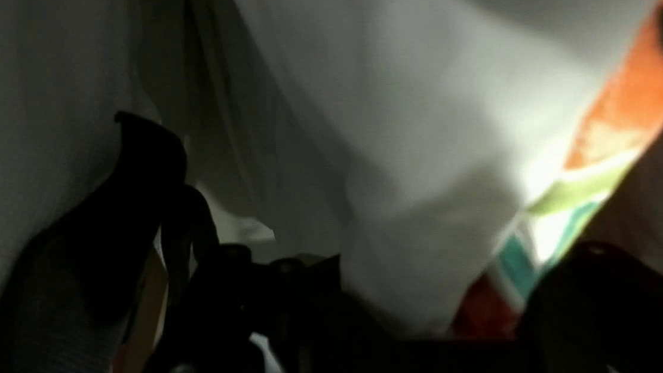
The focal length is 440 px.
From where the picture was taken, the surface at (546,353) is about 3 inches away.
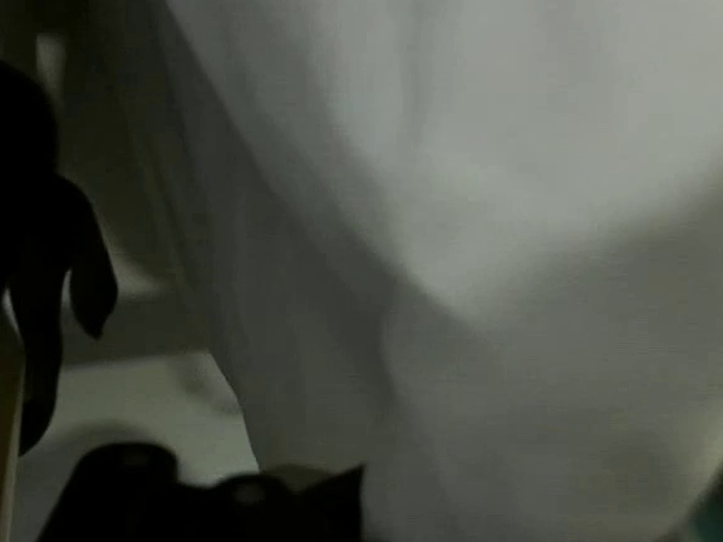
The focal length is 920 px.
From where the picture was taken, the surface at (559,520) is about 4 inches away.
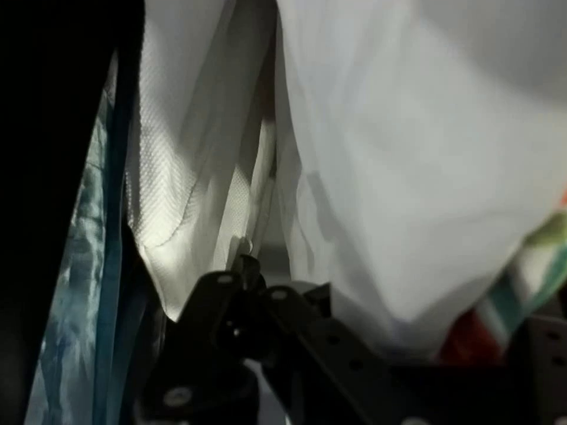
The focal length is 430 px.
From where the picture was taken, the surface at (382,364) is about 3 inches away.
